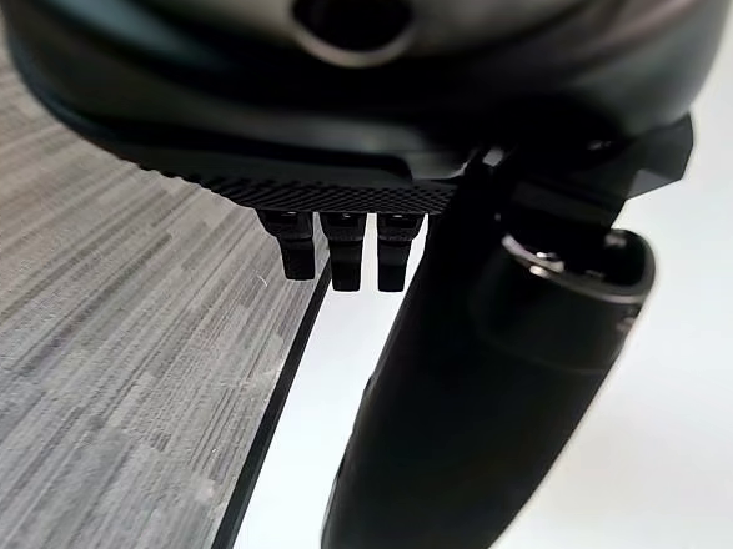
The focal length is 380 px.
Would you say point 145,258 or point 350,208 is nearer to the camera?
point 350,208

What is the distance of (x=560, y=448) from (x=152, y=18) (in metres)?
0.091

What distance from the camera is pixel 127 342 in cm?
58.9

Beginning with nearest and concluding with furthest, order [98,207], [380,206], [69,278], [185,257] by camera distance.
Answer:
1. [380,206]
2. [69,278]
3. [98,207]
4. [185,257]

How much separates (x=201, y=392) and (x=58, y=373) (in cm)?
19.9

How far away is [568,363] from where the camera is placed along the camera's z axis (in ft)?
0.199

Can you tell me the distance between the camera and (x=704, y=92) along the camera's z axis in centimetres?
54.9

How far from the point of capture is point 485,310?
6.1 centimetres

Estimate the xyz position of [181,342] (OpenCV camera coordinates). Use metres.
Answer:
(-0.314, 0.116, 0.653)

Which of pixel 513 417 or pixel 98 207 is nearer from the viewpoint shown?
pixel 513 417

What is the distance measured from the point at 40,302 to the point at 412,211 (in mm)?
631

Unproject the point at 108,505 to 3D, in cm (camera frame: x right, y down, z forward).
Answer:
(-33.2, 29.8, 48.9)

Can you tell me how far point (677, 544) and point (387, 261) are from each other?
315 millimetres

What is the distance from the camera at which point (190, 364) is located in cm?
64.9

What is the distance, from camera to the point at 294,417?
0.695 m

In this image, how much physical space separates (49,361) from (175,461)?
0.220m

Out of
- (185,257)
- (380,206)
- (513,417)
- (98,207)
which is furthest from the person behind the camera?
(185,257)

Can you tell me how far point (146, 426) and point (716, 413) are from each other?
673 mm

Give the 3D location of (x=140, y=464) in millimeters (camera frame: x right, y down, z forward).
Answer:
(-316, 267, 535)

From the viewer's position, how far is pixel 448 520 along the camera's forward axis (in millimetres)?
75

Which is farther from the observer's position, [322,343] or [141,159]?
[322,343]

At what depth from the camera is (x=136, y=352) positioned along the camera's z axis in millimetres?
592

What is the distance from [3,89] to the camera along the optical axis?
601mm
